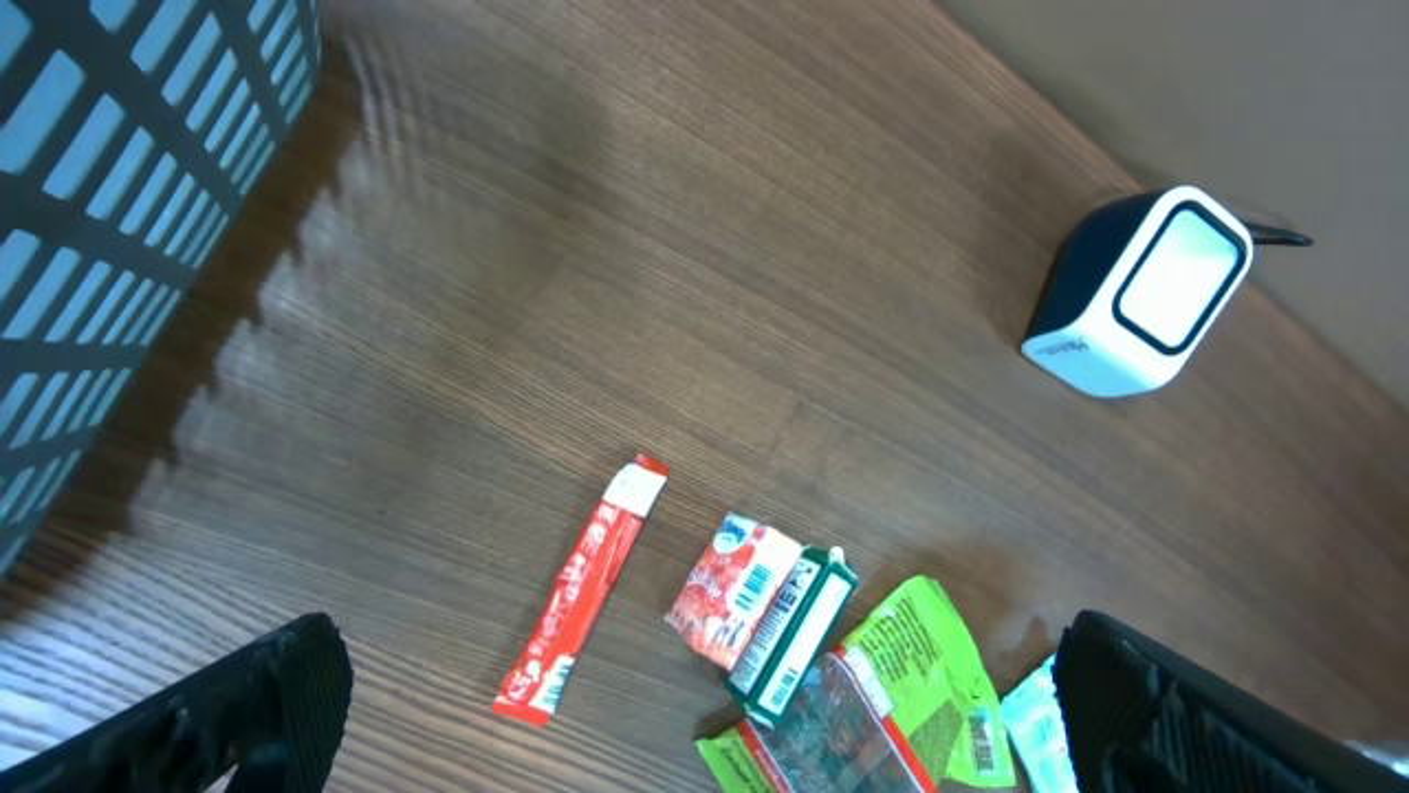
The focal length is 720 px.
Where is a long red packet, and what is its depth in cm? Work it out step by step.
Position in the image: (531, 690)
Edges: (519, 716), (649, 456)
Size in pixels = √((649 - 519)² + (716 - 456)²) = 291 px
Real size ≈ 15.2 cm
Distance from the camera = focal length · real size / size in pixels = 720 · 15.2 / 291 = 37.6 cm
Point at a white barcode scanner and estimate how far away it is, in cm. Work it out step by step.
Position in the image: (1152, 263)
Edges: (1089, 216), (1203, 333)
Size in pixels = √((1203 - 1089)² + (333 - 216)²) = 163 px
Real size ≈ 10.4 cm
Distance from the camera = focal length · real size / size in pixels = 720 · 10.4 / 163 = 45.9 cm
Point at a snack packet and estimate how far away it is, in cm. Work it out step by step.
Position in the image: (745, 562)
Edges: (695, 648), (767, 527)
Size in pixels = √((767 - 695)² + (648 - 527)²) = 141 px
Real size ≈ 7.2 cm
Distance from the camera = focal length · real size / size in pixels = 720 · 7.2 / 141 = 36.8 cm
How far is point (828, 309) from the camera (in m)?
0.444
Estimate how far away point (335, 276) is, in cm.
35.0
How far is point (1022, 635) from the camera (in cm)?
49.5
